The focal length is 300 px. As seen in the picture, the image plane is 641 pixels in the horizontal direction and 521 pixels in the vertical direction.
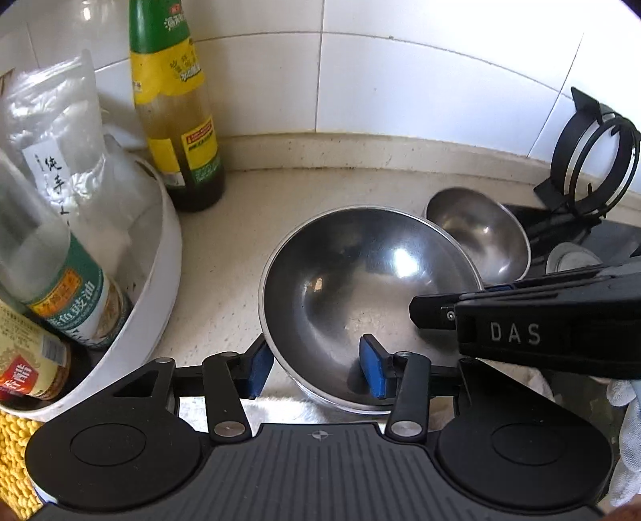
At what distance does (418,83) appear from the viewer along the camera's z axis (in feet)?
0.872

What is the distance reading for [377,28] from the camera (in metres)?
0.213

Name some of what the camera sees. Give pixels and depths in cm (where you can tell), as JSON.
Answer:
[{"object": "tall yellow-labelled bottle", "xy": [176, 112], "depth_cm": 19.8}, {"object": "pan support", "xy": [593, 160]}, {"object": "large steel bowl", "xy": [369, 289], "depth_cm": 16.2}]

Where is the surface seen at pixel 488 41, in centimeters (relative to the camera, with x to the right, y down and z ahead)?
(18.2, -24.4, 21.0)

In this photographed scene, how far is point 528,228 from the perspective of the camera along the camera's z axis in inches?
12.42

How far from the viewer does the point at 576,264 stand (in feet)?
0.918

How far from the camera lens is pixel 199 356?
8.60 inches

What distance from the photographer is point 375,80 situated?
0.869ft

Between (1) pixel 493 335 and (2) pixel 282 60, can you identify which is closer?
(1) pixel 493 335

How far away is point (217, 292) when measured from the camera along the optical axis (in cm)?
25.1

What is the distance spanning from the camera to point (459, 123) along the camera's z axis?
30.9cm

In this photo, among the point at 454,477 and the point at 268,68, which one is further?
the point at 268,68

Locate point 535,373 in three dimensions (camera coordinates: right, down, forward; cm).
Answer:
(19.7, 9.4, 20.9)

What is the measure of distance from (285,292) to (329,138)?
23.6cm

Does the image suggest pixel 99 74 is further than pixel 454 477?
Yes

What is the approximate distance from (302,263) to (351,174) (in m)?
0.226

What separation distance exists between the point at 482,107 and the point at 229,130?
0.999 ft

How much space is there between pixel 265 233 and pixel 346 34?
0.707ft
